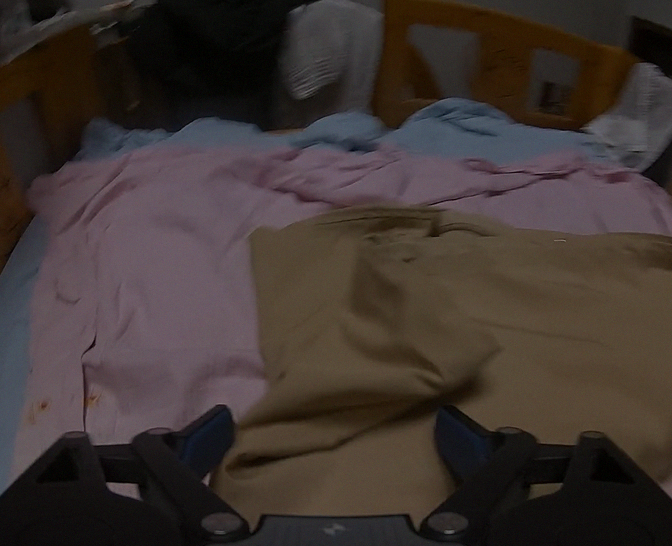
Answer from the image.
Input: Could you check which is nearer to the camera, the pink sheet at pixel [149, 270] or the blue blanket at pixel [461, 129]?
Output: pink sheet
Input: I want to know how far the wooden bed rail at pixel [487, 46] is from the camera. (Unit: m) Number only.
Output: 0.605
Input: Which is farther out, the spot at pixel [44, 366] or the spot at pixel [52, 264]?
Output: spot at pixel [52, 264]
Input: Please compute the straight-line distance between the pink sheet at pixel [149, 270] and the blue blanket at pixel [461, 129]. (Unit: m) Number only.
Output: 0.580
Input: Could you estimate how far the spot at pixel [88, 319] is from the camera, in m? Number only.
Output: 0.271
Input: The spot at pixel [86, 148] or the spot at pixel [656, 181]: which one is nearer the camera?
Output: spot at pixel [86, 148]
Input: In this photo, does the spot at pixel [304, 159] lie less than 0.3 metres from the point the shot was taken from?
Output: No.
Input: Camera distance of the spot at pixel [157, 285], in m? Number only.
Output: 0.293
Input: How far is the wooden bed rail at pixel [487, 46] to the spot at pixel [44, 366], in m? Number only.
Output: 0.810
